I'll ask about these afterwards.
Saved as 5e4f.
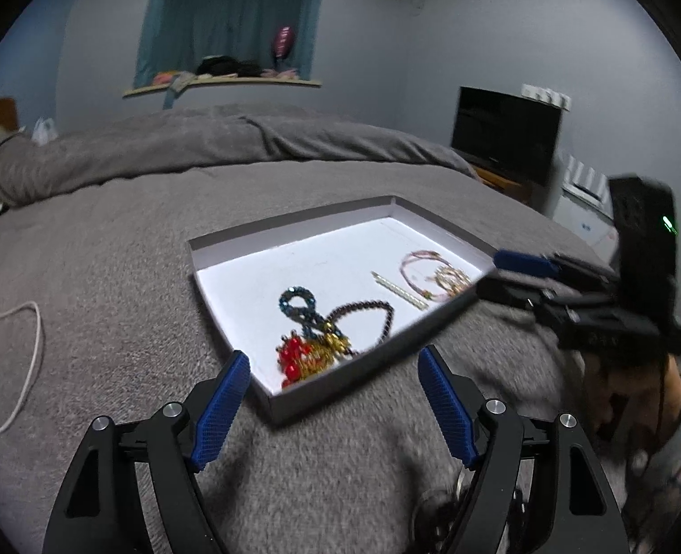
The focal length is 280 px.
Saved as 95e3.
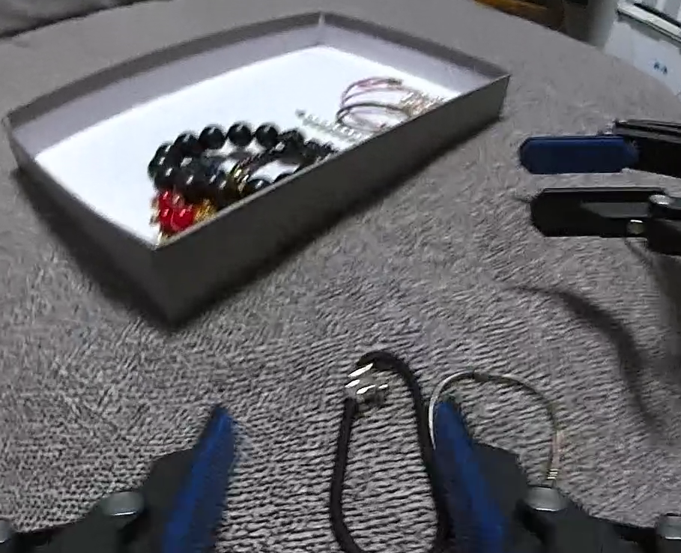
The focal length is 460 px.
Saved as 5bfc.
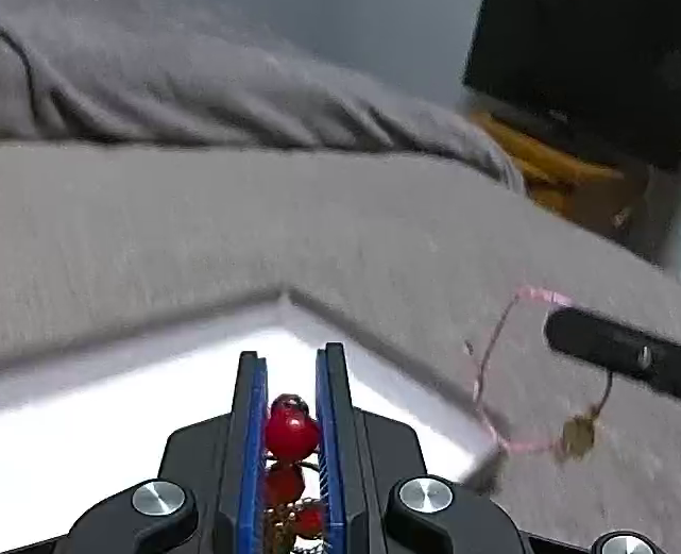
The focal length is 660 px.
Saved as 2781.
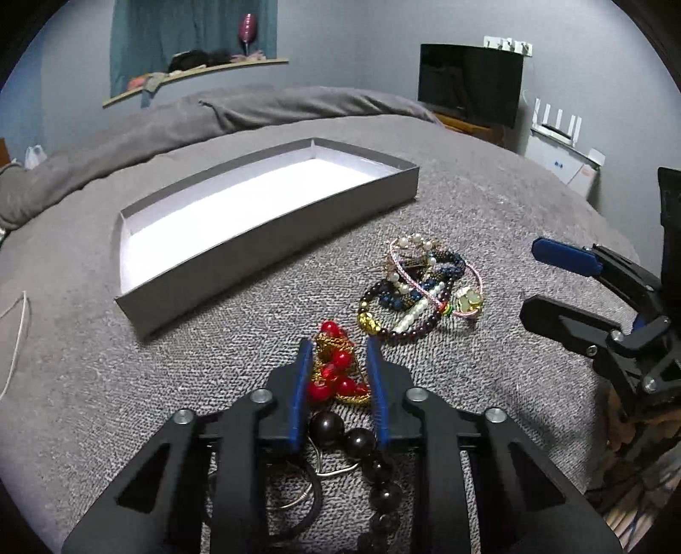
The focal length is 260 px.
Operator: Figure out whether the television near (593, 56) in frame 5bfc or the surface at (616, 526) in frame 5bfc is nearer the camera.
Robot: The surface at (616, 526) in frame 5bfc
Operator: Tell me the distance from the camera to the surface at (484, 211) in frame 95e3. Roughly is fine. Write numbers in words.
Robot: Twenty-two centimetres
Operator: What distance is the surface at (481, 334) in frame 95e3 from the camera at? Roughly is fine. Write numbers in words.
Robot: Sixteen centimetres
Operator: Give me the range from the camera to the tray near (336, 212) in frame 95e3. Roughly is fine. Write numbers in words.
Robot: Twenty centimetres
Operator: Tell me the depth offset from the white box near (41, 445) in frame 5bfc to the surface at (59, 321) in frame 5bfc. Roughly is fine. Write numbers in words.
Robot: Ten centimetres
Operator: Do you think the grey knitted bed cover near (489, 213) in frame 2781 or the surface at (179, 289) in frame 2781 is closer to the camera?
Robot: The surface at (179, 289) in frame 2781
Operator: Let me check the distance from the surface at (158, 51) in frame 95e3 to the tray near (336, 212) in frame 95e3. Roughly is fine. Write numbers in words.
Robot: Twenty centimetres
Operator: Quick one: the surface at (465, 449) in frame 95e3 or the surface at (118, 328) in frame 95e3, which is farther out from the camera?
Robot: The surface at (118, 328) in frame 95e3
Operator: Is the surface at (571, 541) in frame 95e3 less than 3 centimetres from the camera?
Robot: No
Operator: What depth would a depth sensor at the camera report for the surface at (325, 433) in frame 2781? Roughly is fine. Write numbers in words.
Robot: Nine centimetres
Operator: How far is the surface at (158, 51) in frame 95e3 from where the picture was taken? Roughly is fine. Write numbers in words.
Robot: Twenty-eight centimetres
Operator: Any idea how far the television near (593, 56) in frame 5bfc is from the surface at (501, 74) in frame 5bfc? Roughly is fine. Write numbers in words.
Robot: Thirty centimetres
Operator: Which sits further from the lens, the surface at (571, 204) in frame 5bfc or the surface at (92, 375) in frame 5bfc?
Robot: The surface at (571, 204) in frame 5bfc
